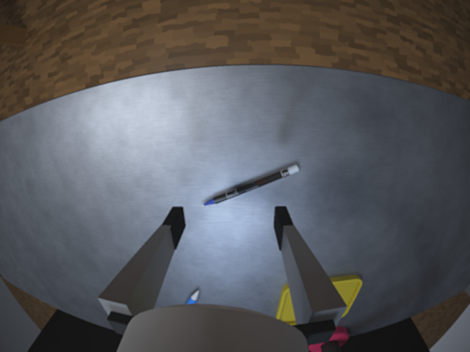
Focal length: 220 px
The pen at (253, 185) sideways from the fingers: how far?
2.3 cm right
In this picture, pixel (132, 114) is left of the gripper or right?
left
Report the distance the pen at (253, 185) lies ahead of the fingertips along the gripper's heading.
6.6 cm
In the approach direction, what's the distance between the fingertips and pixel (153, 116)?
7.7 cm
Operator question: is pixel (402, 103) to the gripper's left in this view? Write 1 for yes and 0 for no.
0
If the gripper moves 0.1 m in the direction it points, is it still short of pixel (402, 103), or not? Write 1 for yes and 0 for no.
0
